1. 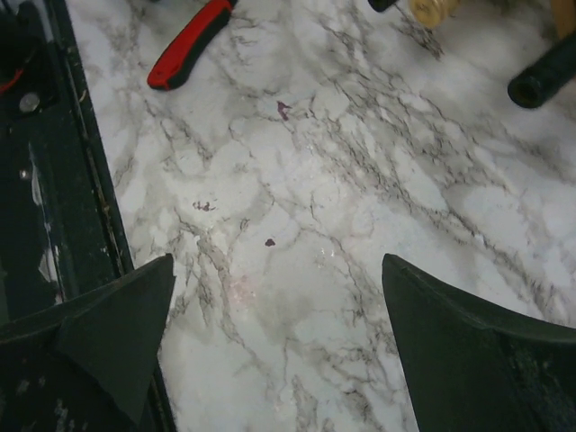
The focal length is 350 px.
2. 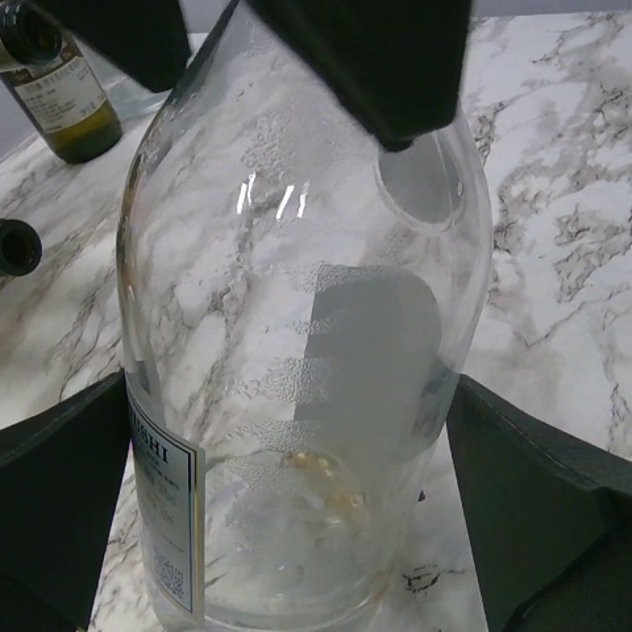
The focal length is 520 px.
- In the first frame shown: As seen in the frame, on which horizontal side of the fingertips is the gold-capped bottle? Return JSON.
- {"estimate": "right"}
